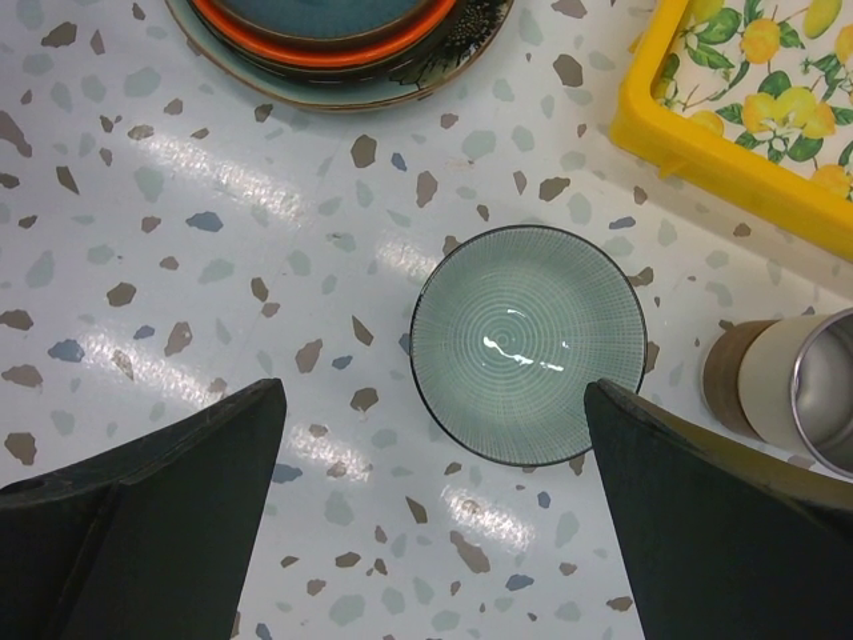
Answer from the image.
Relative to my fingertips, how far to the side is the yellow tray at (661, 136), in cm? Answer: Best guess: 10.9cm to the right.
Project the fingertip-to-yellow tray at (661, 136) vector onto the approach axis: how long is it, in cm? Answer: It's 14.8cm.
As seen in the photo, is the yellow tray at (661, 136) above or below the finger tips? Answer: The yellow tray at (661, 136) appears above the finger tips in the photo.
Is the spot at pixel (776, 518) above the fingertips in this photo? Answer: No.
